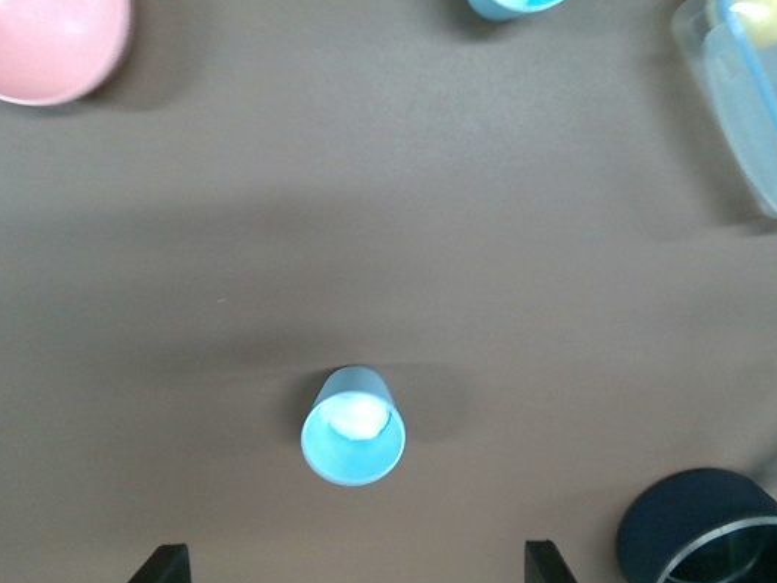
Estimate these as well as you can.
Compared with the fingertips, the pink bowl near (27, 46) sits off to the side by 9.6 in to the left.
The off-center distance of the blue cup near (353, 429) from the gripper centerline is 0.9 in to the left.
Measured along the approach axis, the fingertips are short of the pink bowl near (27, 46) by 10.1 in.
To be level with the blue cup near (353, 429), the gripper must still advance 12.4 in.
